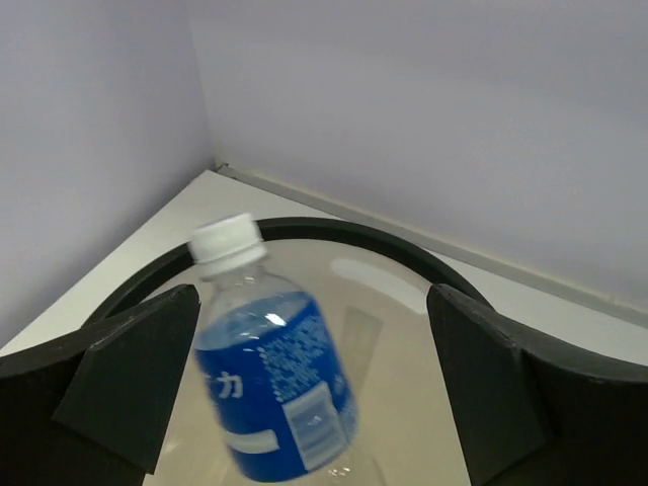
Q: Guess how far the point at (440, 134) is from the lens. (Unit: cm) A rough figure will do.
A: 47
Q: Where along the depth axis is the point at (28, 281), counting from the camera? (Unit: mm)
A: 450
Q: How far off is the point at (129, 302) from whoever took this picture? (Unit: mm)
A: 182
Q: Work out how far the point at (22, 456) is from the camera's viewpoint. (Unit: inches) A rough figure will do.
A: 3
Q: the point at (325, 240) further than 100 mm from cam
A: yes
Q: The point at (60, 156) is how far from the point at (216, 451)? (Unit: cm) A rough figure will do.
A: 35
